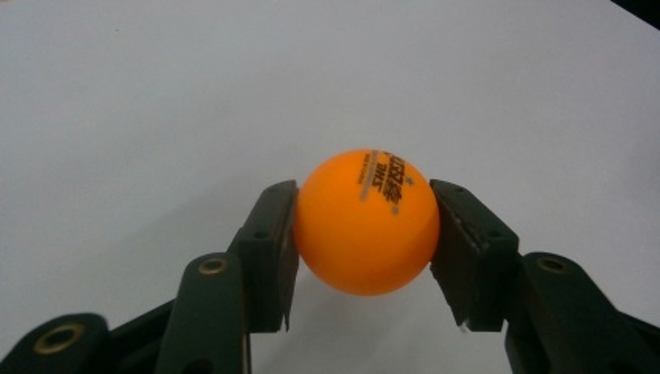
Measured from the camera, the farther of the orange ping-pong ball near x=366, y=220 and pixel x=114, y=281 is pixel x=114, y=281.
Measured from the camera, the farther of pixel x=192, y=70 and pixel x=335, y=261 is pixel x=192, y=70.
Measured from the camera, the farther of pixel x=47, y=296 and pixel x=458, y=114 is pixel x=458, y=114.
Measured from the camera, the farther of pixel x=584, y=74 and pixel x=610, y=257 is pixel x=584, y=74.
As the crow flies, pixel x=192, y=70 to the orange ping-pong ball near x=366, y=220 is 6.6 in.
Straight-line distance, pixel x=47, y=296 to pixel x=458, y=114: 8.9 in.
